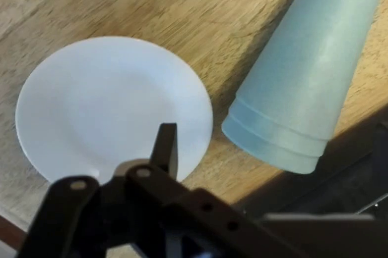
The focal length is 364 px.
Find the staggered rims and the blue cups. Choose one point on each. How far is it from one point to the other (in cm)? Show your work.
Staggered rims: at (274, 139), depth ≈ 27.5 cm
Blue cups: at (304, 65), depth ≈ 27.1 cm
Difference in the image plane ≈ 6.0 cm
Depth difference = 27.5 - 27.1 = 0.4 cm
Straight-line distance = √(difference in the image plane² + depth difference²) = √(6.0² + 0.4²) = 6.0 cm
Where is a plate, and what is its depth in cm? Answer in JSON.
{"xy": [115, 103], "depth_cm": 32.9}
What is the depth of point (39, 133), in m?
0.323
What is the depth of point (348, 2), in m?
0.266
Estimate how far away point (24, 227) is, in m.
0.379
